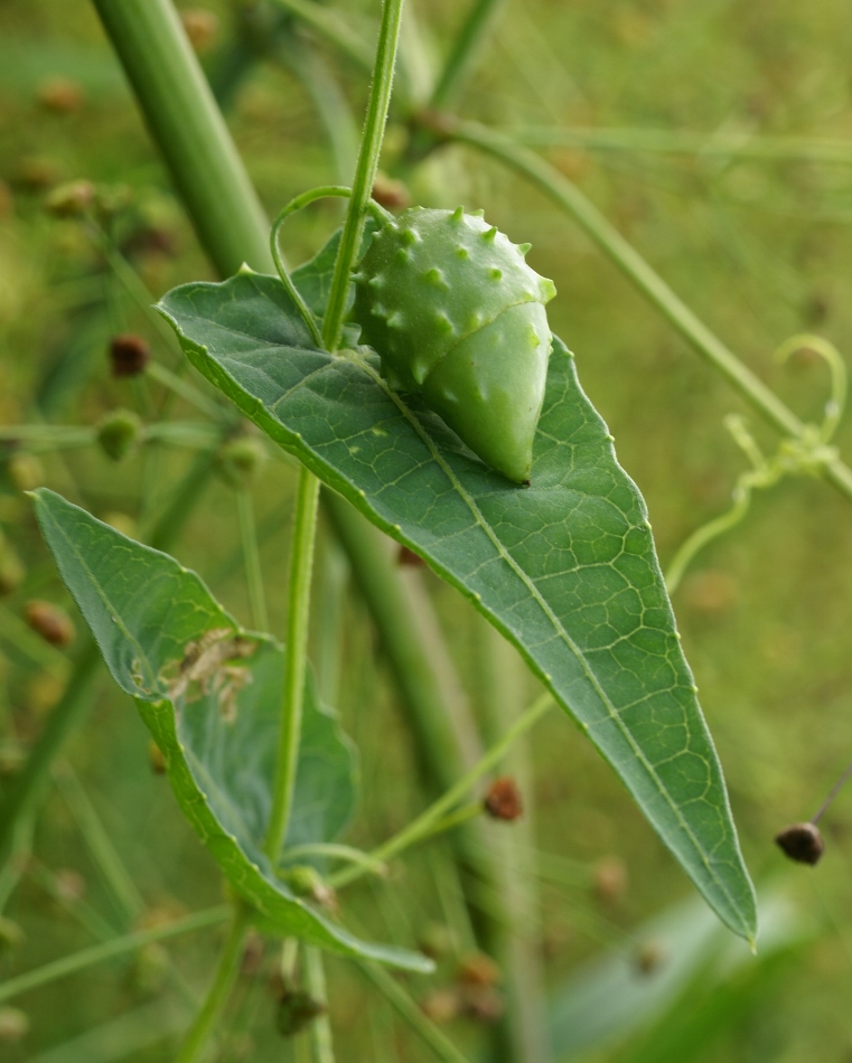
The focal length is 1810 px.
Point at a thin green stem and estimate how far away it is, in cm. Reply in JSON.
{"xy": [295, 659], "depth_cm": 13.2}
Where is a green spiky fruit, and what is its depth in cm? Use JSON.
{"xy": [460, 328], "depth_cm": 11.8}
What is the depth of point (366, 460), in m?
0.119
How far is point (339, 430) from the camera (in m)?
0.119
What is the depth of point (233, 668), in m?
0.141
